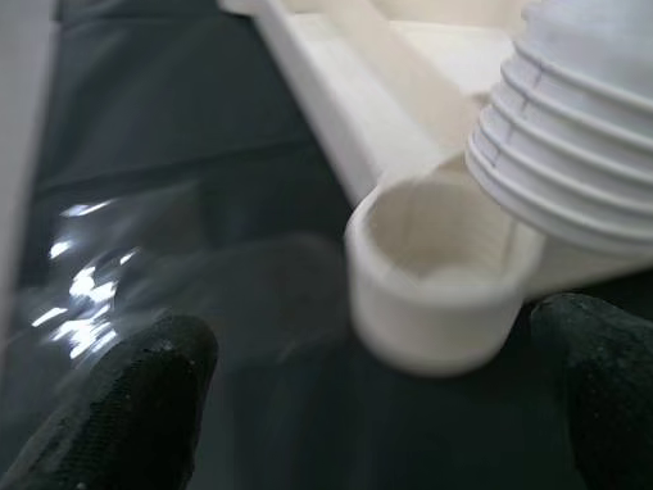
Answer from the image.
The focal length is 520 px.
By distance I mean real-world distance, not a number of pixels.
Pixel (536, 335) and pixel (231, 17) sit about 39.1 cm from each other.
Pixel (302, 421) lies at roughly 16.6 cm from the camera.
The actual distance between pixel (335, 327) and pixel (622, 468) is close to 12.8 cm.
